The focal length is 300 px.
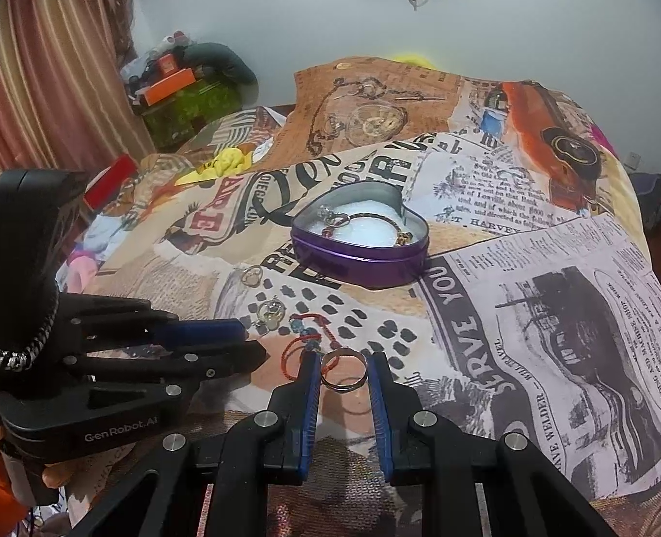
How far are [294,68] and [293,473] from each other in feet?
5.708

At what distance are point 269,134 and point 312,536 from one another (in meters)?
1.086

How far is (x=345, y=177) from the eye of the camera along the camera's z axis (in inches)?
12.45

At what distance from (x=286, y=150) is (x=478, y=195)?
1.524ft

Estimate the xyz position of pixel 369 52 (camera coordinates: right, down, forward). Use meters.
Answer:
(0.180, -1.049, 1.166)

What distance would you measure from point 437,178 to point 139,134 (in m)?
1.872

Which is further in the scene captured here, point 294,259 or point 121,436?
point 294,259

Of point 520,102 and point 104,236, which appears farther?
point 104,236

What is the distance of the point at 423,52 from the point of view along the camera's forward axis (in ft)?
3.503

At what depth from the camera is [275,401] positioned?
88mm

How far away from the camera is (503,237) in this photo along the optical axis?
8.95 inches

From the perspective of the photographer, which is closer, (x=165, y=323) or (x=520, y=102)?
(x=165, y=323)

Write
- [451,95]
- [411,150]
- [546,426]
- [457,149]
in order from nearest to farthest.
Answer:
[546,426]
[411,150]
[457,149]
[451,95]

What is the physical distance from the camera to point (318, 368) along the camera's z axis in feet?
0.356

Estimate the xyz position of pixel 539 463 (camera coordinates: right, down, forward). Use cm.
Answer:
(5.3, 4.8, 4.9)

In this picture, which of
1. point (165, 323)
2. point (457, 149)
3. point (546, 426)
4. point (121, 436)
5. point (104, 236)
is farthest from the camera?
point (104, 236)

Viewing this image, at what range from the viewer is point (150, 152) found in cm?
154.0

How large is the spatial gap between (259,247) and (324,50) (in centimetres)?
145.2

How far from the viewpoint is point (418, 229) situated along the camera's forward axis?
0.712 ft

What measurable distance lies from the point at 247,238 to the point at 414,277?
0.170 m

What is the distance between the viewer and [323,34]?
3.793 ft

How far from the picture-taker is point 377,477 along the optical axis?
0.099 meters

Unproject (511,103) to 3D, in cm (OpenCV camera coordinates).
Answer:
(42.9, -40.7, 54.4)
